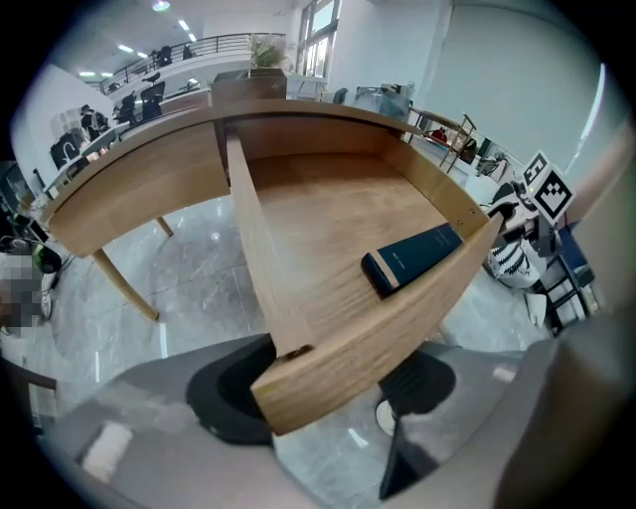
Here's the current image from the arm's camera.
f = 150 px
How far does the surface at [406, 143] lie from the point of view of this shot? (Unit: cm) Answer in JSON. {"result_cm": 24.5}
Which lies at a shorter distance from the camera: the surface at [220, 245] or the surface at [366, 217]? Answer in JSON. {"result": "surface at [366, 217]"}
What is the distance between the camera and the surface at [378, 227]? (Unit: cm) Answer in JSON. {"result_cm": 19.4}
Could you check if the surface at [198, 260] is closer to the camera than 86 centimeters? Answer in JSON. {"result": true}
What is the depth value of the surface at [187, 199]? (Unit: cm) Answer in JSON. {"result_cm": 18.0}
How far off is the surface at [342, 199] from whoever took this picture? (Unit: cm) Answer in JSON. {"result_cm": 20.3}
How distant is the surface at [406, 143] from the surface at [366, 217]? (Unit: cm) Answer in JSON. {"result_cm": 22.5}
